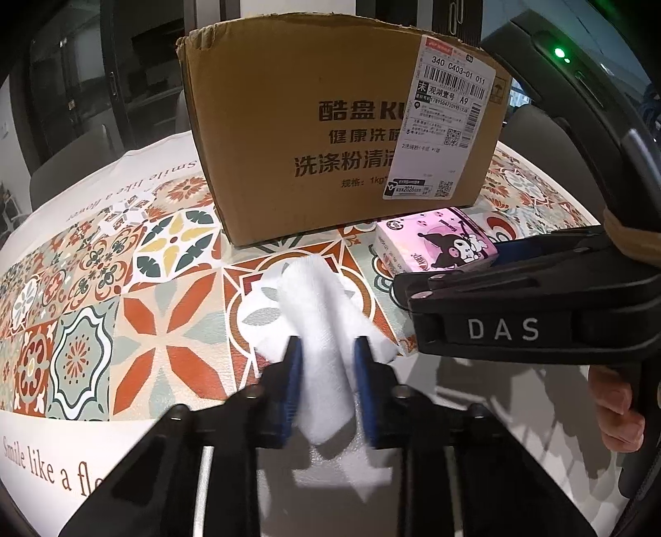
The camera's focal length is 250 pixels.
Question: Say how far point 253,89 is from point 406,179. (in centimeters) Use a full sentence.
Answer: Going straight from point 253,89 to point 406,179 covers 12.2 centimeters.

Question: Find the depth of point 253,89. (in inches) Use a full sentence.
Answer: Measured from the camera, point 253,89 is 3.8 inches away.

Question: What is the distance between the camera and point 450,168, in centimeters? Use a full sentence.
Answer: From the viewpoint of this photo, point 450,168 is 17.1 centimeters away.

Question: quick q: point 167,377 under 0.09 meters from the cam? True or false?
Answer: False.

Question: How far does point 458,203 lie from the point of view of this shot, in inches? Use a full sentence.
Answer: Point 458,203 is at a depth of 8.1 inches.

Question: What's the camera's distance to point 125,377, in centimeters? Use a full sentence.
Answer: The camera is separated from point 125,377 by 11.1 centimeters.

